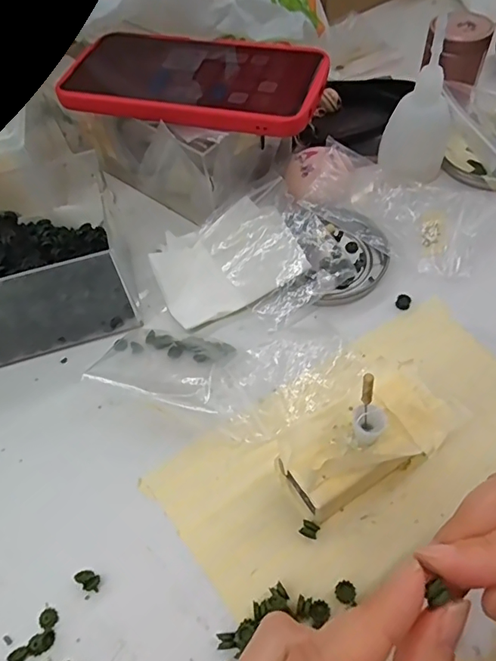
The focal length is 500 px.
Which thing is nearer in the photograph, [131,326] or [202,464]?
[202,464]

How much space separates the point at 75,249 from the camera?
1.046 ft

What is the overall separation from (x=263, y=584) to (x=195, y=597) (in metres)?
0.032

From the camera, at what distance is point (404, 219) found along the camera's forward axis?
33.7cm

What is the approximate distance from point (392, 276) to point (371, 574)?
6.89 inches

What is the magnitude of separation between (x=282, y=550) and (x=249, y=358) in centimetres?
10.4

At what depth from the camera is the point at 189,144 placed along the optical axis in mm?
298

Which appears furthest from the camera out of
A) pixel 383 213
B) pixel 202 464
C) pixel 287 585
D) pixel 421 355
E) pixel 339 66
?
pixel 339 66

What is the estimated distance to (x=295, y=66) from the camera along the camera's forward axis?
309mm

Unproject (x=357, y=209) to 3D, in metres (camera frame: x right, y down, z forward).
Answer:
(0.074, -0.082, 0.337)

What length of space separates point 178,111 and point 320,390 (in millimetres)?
185

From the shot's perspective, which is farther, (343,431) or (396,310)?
(396,310)

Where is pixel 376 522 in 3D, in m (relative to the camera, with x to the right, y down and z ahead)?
(0.061, 0.092, 0.237)

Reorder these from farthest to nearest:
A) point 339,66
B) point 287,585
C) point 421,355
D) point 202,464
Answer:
point 339,66 > point 421,355 > point 202,464 > point 287,585

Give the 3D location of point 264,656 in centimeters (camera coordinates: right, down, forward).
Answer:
(0.5, 9.6, 14.5)

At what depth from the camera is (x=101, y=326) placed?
1.026ft

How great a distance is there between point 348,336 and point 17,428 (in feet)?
0.651

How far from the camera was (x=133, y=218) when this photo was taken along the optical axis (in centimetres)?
37.1

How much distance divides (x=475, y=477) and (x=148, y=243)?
248 mm

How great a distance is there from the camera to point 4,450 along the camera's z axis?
0.274 metres

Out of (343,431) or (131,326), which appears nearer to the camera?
(343,431)

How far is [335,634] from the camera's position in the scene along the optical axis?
13.7cm

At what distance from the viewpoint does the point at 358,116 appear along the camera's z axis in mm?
385
